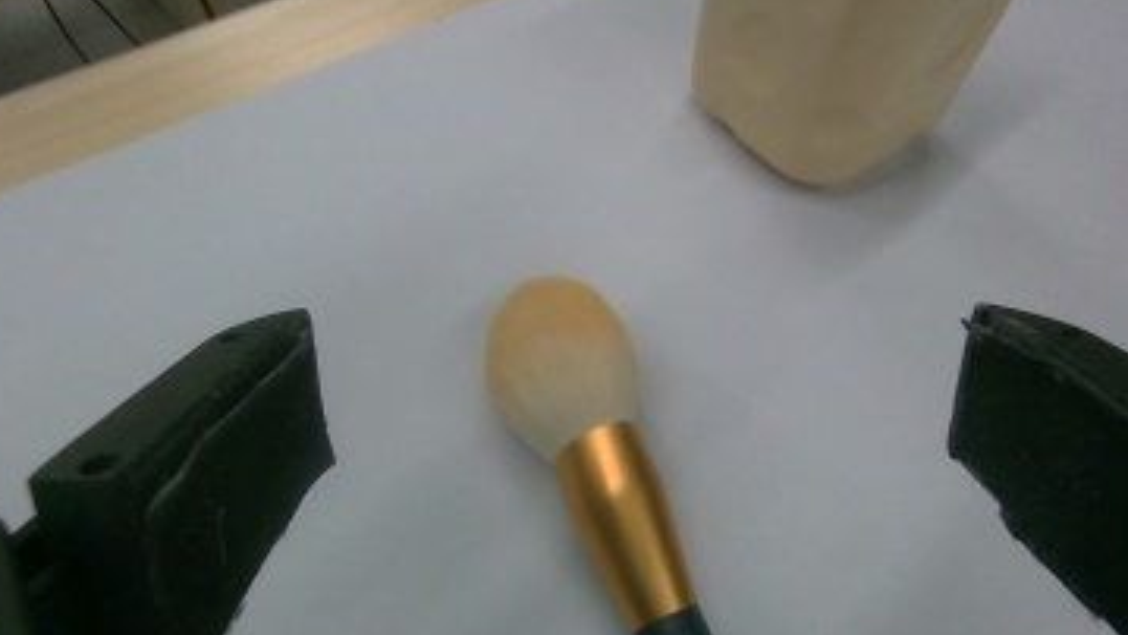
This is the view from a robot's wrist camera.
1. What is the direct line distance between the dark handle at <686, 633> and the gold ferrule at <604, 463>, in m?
0.04
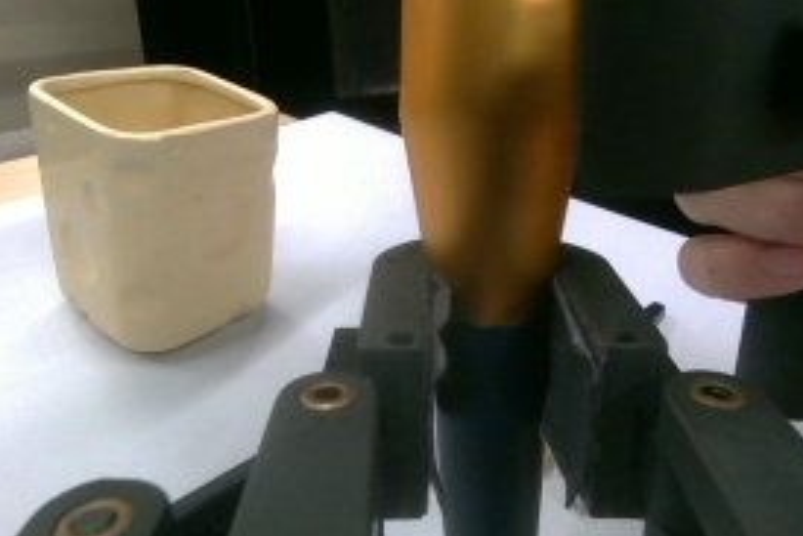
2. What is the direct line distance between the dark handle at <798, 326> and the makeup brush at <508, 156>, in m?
0.13
